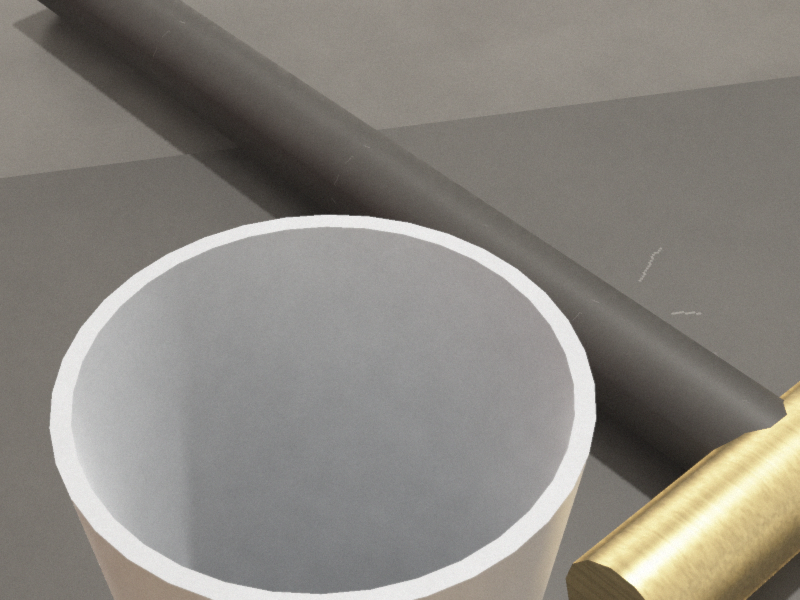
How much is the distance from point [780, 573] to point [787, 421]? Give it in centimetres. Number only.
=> 3.3
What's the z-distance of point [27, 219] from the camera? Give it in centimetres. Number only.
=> 40.6
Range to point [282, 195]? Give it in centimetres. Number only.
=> 41.4
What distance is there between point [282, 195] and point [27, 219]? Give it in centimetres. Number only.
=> 6.8
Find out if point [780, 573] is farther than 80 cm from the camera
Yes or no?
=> No.
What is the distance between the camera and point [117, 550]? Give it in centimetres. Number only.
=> 20.2
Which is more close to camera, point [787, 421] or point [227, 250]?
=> point [227, 250]
